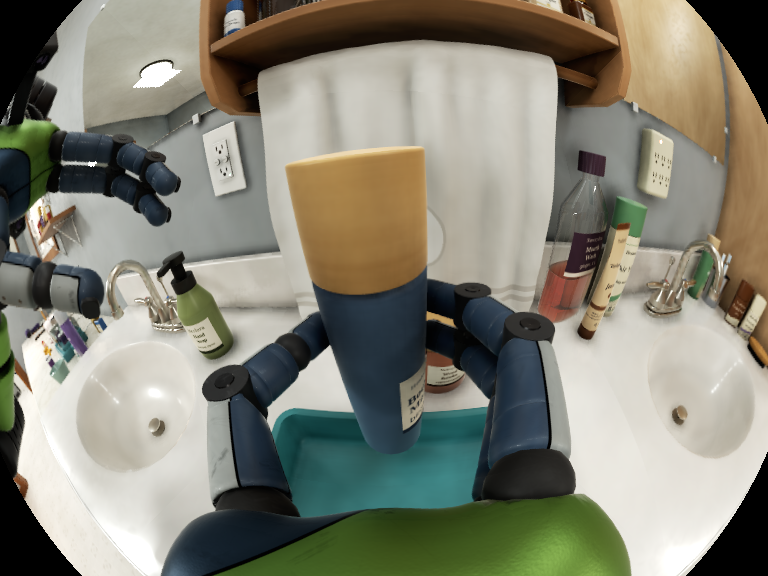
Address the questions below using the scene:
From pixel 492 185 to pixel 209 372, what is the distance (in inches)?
19.34

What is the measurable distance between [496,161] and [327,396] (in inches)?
13.54

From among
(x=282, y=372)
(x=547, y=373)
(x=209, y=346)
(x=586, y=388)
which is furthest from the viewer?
(x=209, y=346)

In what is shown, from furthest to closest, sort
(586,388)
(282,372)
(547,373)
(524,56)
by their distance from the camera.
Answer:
(586,388), (524,56), (282,372), (547,373)

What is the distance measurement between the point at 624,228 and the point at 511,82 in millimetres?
235

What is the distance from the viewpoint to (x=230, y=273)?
431mm

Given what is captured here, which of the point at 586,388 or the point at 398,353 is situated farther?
the point at 586,388

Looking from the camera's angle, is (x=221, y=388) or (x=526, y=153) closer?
(x=221, y=388)

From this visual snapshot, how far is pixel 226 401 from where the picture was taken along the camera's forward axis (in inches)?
2.53

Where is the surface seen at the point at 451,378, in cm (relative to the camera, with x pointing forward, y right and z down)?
(26.8, 7.7, 10.3)

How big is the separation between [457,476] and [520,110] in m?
0.387

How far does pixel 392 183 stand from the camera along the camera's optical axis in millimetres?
63

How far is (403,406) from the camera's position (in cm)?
12.1

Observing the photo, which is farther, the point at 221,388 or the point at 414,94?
the point at 414,94

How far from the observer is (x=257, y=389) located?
77 millimetres

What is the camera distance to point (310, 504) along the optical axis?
0.174m

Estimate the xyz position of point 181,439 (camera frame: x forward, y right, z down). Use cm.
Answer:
(22.3, -28.2, 21.1)

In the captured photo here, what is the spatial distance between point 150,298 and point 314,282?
615 mm

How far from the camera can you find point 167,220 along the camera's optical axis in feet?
0.378

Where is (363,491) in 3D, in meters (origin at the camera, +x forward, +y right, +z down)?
(0.188, -0.020, 0.198)

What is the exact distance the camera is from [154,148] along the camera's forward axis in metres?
0.302

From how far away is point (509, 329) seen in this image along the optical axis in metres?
0.070

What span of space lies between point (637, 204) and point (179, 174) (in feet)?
2.675
